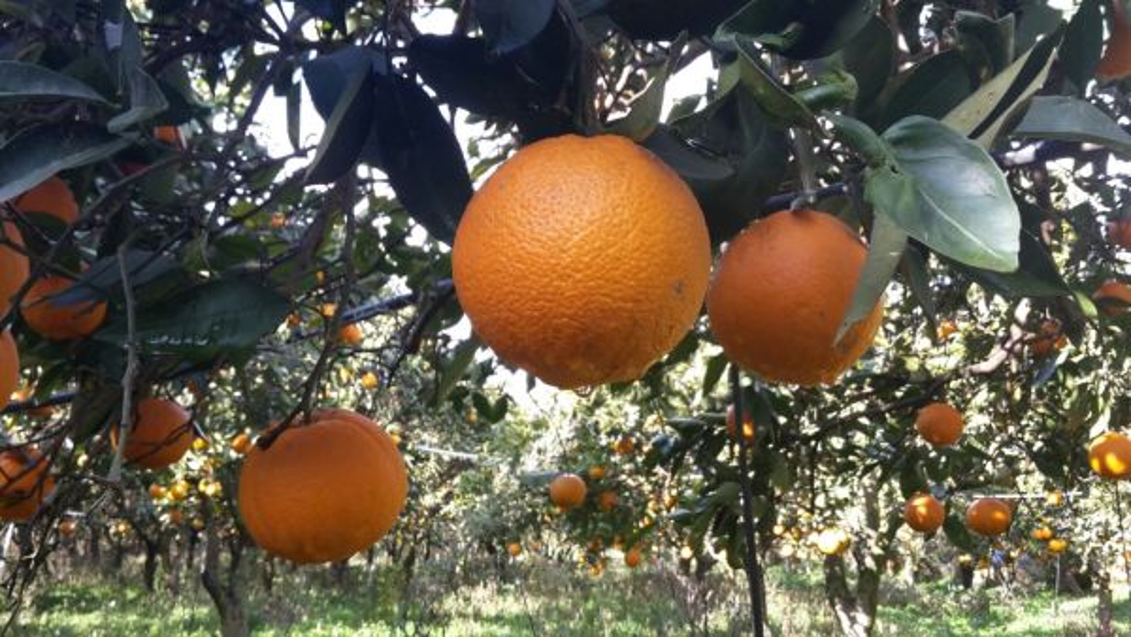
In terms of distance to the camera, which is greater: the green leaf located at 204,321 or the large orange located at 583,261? The green leaf
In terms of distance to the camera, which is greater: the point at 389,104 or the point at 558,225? The point at 389,104
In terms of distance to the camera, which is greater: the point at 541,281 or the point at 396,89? The point at 396,89
